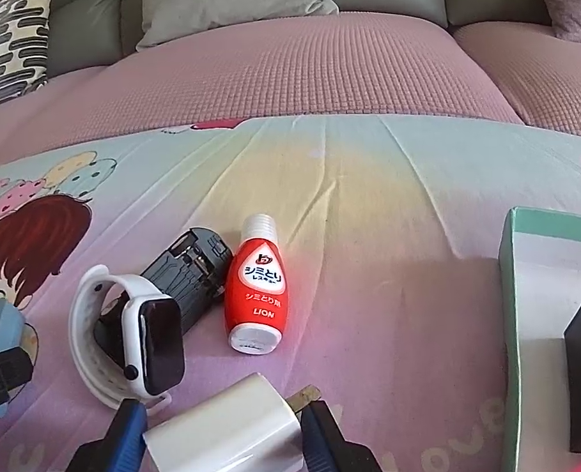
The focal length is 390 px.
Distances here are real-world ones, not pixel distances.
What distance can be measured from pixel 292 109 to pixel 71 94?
0.476 meters

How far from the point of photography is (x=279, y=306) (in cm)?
16.1

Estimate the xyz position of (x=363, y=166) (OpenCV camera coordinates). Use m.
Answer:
(0.047, -0.045, 0.245)

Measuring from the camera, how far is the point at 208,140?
1.010 feet

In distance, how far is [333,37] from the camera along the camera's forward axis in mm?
517

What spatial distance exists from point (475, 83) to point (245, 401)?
0.428 metres

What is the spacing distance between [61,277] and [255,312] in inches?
5.40

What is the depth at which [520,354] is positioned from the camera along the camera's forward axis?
0.135 m

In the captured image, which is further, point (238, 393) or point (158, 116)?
point (158, 116)

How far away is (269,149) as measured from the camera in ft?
0.912

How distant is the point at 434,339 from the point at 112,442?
126mm

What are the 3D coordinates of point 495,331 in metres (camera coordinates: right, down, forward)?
(0.088, 0.035, 0.148)

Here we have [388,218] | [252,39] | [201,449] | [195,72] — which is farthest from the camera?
[252,39]

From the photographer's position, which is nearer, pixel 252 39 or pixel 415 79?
pixel 415 79

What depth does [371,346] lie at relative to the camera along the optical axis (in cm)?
15.3

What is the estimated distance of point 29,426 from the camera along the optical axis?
13.9 cm

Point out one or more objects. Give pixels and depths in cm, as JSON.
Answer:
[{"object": "white charger", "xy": [227, 452], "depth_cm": 9.4}]

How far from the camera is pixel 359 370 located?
14.6cm
